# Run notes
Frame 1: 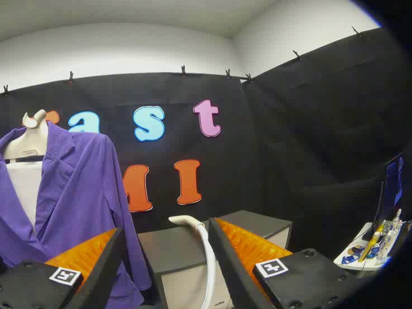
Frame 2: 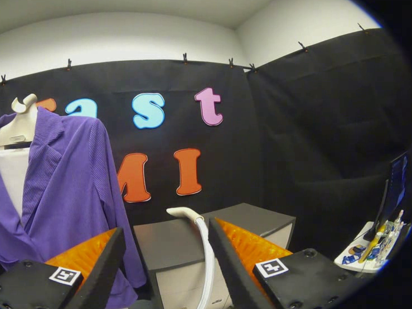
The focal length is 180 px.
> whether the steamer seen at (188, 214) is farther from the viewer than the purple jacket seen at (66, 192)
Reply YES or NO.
YES
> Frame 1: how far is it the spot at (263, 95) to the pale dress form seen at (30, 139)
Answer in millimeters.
It's about 1560 mm.
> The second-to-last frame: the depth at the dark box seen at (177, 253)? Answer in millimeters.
Roughly 504 mm.
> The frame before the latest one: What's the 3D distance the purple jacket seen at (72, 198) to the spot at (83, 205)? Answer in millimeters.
32 mm or so.
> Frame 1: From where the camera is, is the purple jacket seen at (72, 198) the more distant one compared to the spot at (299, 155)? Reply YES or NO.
NO
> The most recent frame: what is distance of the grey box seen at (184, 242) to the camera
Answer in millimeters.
Roughly 518 mm.
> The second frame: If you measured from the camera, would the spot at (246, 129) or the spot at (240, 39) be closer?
The spot at (246, 129) is nearer.
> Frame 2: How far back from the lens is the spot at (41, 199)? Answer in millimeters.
Roughly 244 mm.
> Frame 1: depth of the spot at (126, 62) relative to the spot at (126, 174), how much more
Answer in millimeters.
223 mm, approximately.
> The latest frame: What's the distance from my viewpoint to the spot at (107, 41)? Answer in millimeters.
1033 mm from the camera.
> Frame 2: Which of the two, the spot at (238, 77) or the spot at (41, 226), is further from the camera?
The spot at (238, 77) is more distant.
